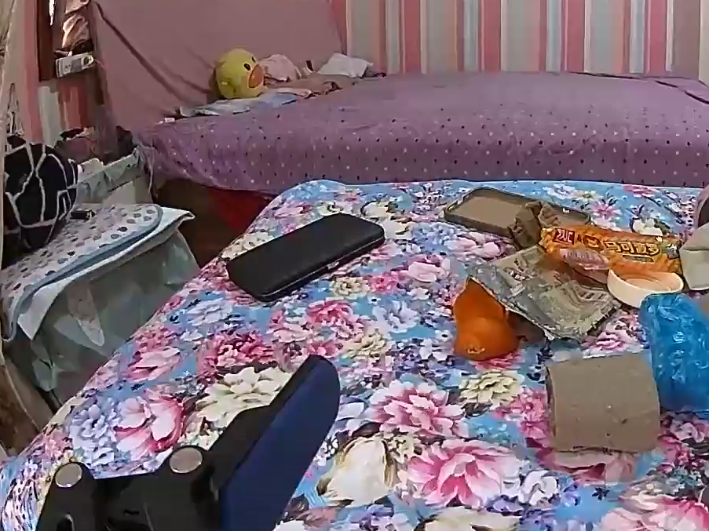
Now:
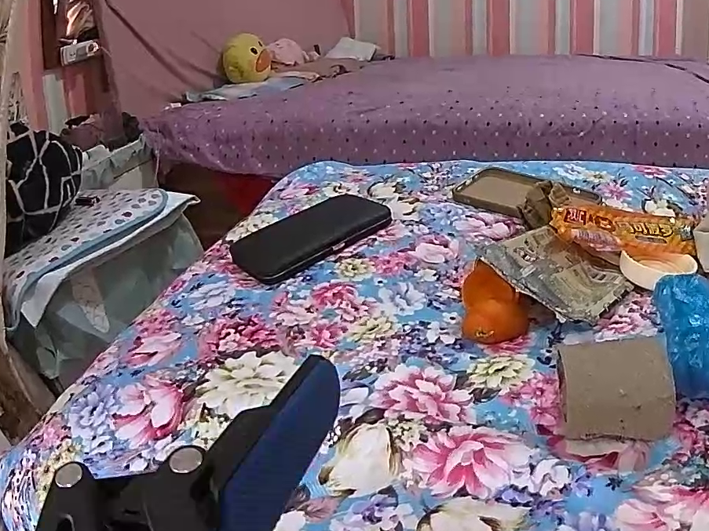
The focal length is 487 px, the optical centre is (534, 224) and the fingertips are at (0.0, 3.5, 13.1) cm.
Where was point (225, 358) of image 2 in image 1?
[224, 373]
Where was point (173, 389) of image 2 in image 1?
[174, 403]
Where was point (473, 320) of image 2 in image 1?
[464, 337]
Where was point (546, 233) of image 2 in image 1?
[536, 252]
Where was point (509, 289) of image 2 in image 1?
[500, 308]
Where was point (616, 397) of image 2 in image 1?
[603, 411]
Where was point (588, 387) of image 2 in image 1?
[576, 401]
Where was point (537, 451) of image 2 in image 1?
[527, 463]
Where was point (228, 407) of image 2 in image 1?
[227, 420]
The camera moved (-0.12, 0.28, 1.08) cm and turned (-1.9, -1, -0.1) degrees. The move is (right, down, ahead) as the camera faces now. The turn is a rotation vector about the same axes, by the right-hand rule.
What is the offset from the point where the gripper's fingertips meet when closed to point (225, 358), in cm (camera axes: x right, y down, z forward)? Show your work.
Match in image 1: (224, 373)
Lens distortion: too large to triangulate
Estimated depth ≈ 25.7 cm
Right of the camera ≈ -19.7 cm
Down from the camera ≈ 8.6 cm
Offset = (right, down, depth) − fingertips = (-19.7, 8.6, 25.7) − (0.0, 3.5, 13.1) = (-19.7, 5.1, 12.6) cm
Between the fingers? no
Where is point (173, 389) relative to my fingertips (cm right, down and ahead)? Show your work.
Match in image 1: (174, 403)
Lens distortion: too large to triangulate
Estimated depth ≈ 22.2 cm
Right of the camera ≈ -21.8 cm
Down from the camera ≈ 10.0 cm
Offset = (right, down, depth) − fingertips = (-21.8, 10.0, 22.2) − (0.0, 3.5, 13.1) = (-21.8, 6.5, 9.1) cm
Between the fingers? no
